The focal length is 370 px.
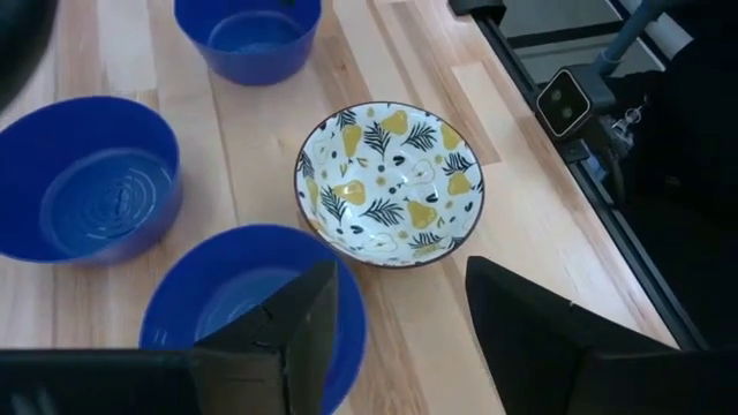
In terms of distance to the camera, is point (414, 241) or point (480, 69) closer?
point (414, 241)

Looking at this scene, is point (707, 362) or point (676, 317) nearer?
point (707, 362)

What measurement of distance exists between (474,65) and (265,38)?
8.04 inches

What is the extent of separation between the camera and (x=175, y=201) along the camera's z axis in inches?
10.01

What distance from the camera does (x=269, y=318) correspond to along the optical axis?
6.8cm

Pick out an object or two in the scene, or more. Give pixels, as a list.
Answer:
- blue bowl [248, 304]

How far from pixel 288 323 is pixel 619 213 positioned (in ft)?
1.056

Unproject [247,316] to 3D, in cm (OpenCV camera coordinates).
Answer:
(-2.3, 2.0, 6.9)

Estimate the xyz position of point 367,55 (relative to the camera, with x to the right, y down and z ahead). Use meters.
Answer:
(-0.004, -0.150, 0.359)

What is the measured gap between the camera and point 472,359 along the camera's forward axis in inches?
9.68

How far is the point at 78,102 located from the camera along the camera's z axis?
0.826 ft

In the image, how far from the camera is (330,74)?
1.131 feet

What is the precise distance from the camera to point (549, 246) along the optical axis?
0.287 metres

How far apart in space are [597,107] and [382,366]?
250mm

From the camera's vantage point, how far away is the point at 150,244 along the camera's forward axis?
25.1 centimetres

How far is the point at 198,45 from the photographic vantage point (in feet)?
0.940

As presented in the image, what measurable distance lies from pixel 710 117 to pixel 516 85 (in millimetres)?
391

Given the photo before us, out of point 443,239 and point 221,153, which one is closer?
point 443,239
